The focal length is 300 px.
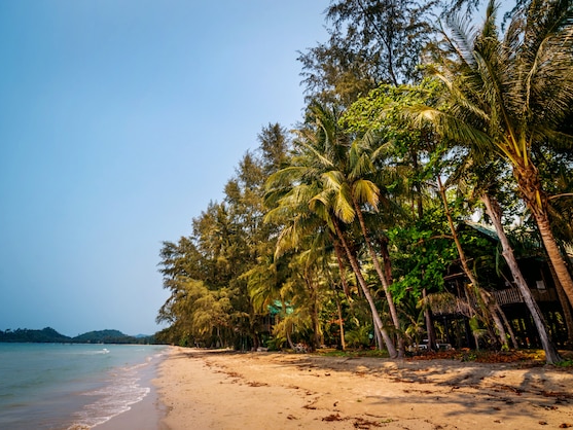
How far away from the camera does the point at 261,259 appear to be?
2186cm

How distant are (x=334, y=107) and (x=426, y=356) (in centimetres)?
1161

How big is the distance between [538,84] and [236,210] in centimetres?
2329

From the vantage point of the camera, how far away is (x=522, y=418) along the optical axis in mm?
4432

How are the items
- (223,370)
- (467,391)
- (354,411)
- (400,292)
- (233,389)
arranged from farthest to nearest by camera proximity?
(223,370) > (400,292) > (233,389) > (467,391) > (354,411)

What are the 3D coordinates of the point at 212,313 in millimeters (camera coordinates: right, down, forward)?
(-5805, 7701, 24012)

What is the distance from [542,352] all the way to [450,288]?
8334 millimetres

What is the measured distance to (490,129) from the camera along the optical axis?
8344 millimetres

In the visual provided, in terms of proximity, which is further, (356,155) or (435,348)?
(435,348)

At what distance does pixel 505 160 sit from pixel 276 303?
2290 cm

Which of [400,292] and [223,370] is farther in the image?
[223,370]

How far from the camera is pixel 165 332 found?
39.9m

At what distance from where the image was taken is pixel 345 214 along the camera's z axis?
1102cm

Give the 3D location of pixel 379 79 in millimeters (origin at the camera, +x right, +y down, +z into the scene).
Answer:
(4547, -6646, 14838)

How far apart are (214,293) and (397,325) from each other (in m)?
17.4

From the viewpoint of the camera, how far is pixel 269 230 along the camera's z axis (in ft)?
79.6

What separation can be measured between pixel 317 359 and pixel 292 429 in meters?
11.0

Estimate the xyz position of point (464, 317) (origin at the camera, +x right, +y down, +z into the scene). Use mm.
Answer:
(9369, 5383, 15813)

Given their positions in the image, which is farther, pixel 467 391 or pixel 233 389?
pixel 233 389

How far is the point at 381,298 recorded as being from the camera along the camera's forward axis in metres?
17.6

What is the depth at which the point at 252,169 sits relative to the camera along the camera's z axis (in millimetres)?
27699

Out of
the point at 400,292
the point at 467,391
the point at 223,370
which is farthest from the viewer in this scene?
the point at 223,370

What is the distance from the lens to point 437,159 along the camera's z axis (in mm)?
10927
